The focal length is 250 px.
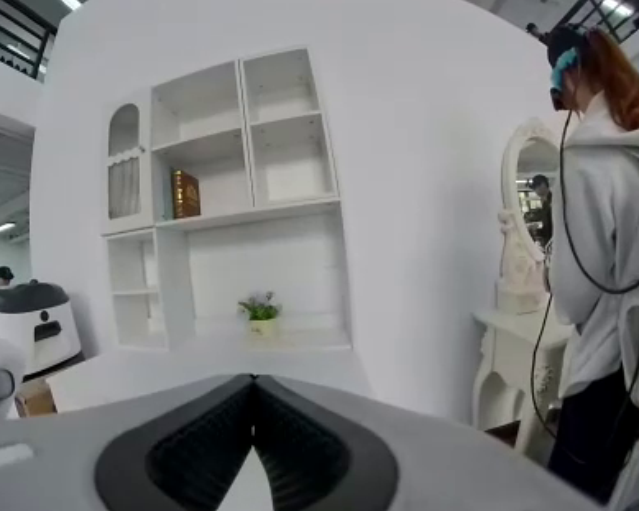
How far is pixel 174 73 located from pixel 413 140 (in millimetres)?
1273

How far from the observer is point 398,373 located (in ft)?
3.581

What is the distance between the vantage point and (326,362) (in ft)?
2.474

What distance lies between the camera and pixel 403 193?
107.7 centimetres

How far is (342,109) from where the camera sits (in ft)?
3.472

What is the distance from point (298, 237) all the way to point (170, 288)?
0.580 meters

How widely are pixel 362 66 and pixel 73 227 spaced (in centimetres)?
184.7

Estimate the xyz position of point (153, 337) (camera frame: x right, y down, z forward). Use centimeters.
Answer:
(-73.2, 38.3, 92.1)

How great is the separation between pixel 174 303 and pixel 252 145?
0.700 m

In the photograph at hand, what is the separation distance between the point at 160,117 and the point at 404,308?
137.2cm

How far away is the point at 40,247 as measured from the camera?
1.008 meters

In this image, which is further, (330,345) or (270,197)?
(270,197)

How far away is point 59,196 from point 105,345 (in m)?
1.023

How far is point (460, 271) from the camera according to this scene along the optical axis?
1.092 meters

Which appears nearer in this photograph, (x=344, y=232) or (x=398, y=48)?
(x=344, y=232)

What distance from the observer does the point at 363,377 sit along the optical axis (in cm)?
64.6

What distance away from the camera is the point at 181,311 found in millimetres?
937

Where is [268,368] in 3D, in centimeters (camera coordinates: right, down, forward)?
(-14.7, 35.4, 71.7)

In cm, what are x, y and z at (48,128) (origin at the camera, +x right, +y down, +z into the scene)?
(-189.1, -96.2, 99.4)

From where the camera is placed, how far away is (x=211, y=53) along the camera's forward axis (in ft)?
3.339
